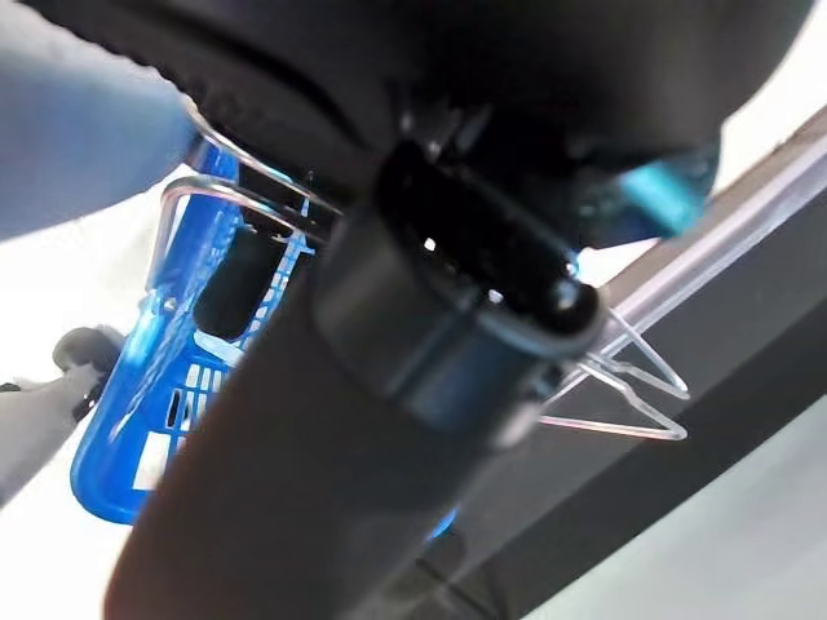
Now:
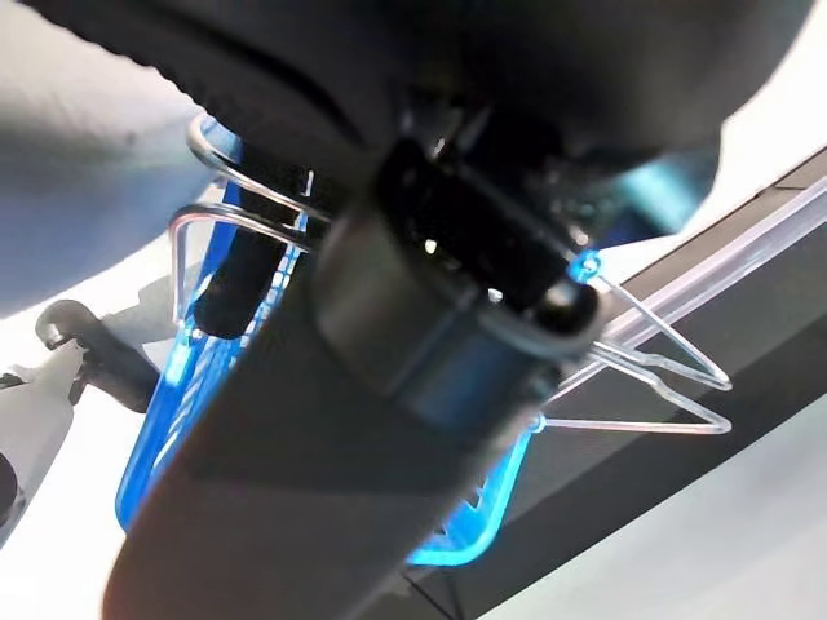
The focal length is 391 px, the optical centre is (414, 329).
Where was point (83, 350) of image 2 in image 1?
[98, 373]
